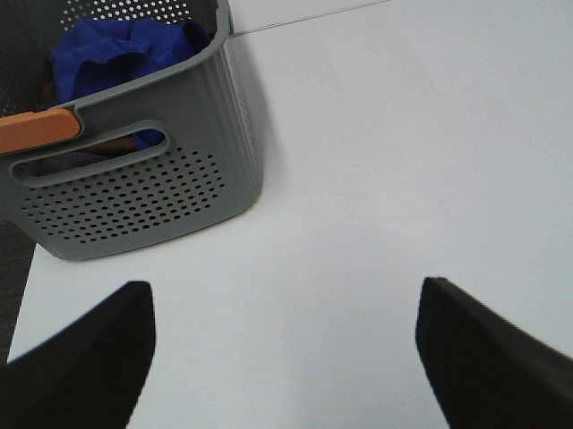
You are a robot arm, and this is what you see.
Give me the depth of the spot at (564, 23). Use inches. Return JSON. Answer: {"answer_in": 23.3}
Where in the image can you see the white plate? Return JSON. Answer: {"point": null}
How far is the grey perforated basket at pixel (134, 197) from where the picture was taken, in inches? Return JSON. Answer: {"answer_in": 15.3}
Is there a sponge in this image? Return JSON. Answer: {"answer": false}
